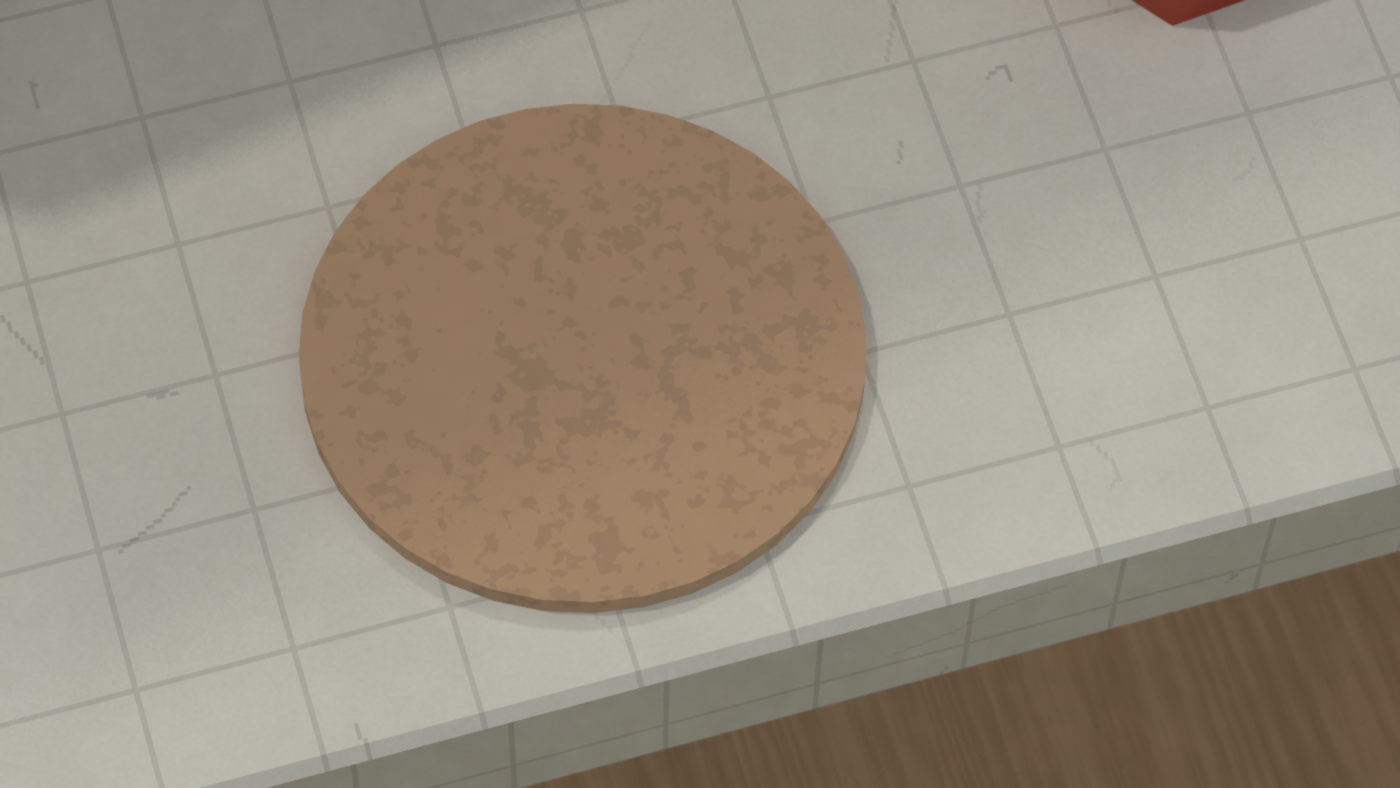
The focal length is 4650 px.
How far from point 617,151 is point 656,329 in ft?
0.110

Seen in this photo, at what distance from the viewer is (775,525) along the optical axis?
72.3 centimetres

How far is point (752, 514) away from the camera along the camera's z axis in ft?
2.375

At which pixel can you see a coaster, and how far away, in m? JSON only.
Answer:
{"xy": [582, 358], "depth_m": 0.736}

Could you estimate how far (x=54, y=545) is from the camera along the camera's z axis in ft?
2.376

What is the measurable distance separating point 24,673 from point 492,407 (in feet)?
0.275

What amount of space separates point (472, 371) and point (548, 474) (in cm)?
2.2

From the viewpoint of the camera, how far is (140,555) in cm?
72.3

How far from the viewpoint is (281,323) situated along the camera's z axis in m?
0.743

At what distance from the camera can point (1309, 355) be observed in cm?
74.3

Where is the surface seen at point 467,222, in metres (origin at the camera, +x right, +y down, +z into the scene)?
(-0.037, -0.028, 0.748)

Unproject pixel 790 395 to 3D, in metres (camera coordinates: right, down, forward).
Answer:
(0.014, 0.000, 0.734)

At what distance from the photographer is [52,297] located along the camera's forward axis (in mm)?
745

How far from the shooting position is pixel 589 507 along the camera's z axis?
72.4 cm
